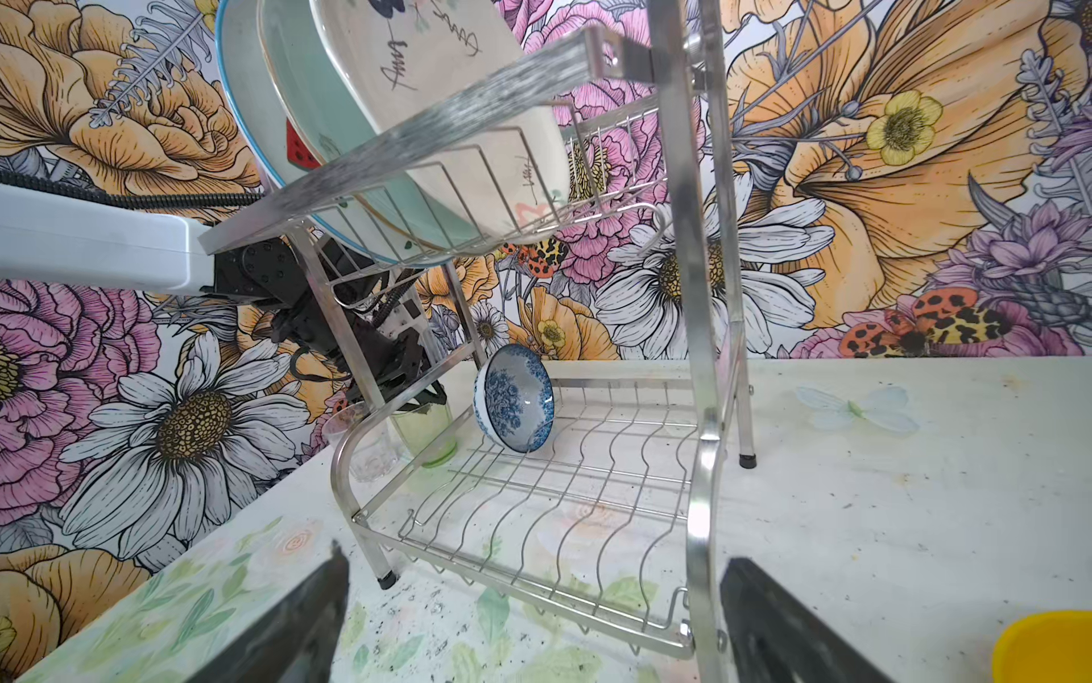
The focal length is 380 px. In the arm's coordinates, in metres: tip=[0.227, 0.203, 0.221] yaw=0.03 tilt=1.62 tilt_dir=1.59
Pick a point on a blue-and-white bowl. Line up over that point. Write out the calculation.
Blue-and-white bowl: at (515, 407)
Spot straight below the gripper: below the image
Offset right in the image ~ -0.062 m
Offset up in the image ~ 0.357 m
Image right, in the arm's axes = (cos(yaw), sin(yaw)) = (cos(0.03), sin(0.03)) = (1.000, 0.030)
Image up, in the arm's axes = (-sin(yaw), cos(yaw)) = (-0.030, 1.000)
Move = offset right * image right + offset up * image up = -0.062 * (1.000, 0.030) + 0.357 * (-0.030, 1.000) = (-0.073, 0.355) m
Target = tip + move = (0.227, 0.203) + (-0.073, 0.355) = (0.154, 0.558) m
Distance to move = sqrt((-0.073)**2 + 0.355**2) = 0.362 m
Lined up already (within 0.02 m)? 0.362 >= 0.02, so no
